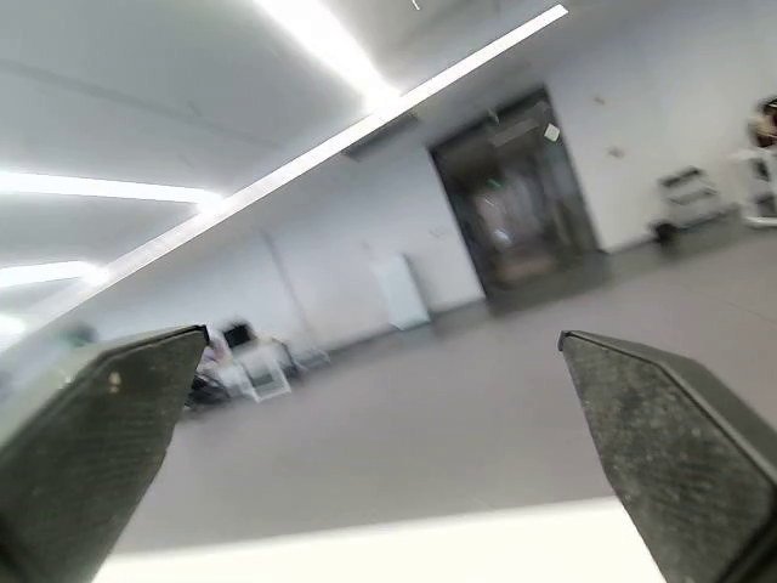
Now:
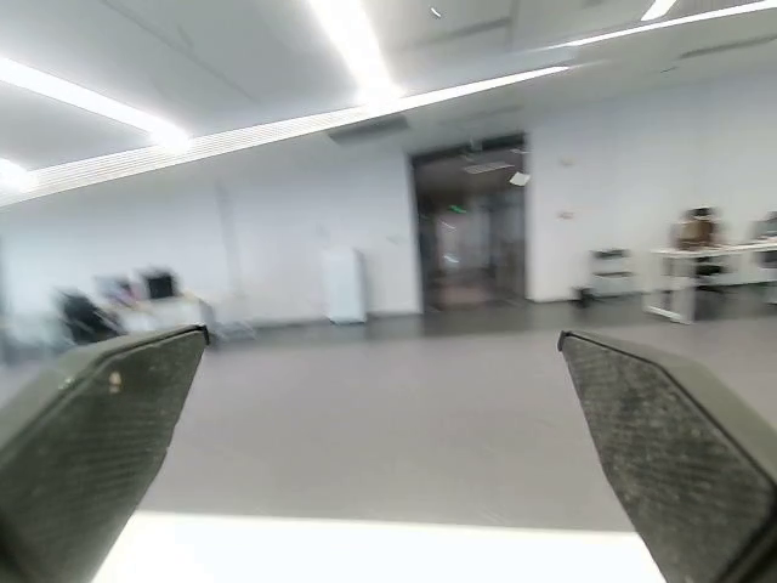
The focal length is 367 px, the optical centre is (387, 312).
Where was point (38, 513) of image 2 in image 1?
on the gripper
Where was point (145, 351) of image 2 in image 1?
on the gripper
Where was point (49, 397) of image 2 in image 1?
on the gripper
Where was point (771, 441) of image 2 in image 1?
on the gripper
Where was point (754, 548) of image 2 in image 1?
on the gripper
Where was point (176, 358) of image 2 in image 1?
on the gripper
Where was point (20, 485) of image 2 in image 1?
on the gripper
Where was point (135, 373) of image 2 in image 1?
on the gripper
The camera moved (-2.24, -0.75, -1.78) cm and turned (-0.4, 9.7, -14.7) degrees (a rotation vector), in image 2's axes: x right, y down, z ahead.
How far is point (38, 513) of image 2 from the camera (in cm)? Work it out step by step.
Same point in image 1: it moves with the camera, so can't triangulate
Estimated depth ≈ 4.9 cm
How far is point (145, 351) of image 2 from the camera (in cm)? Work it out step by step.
Same point in image 1: it moves with the camera, so can't triangulate
Estimated depth ≈ 7.2 cm
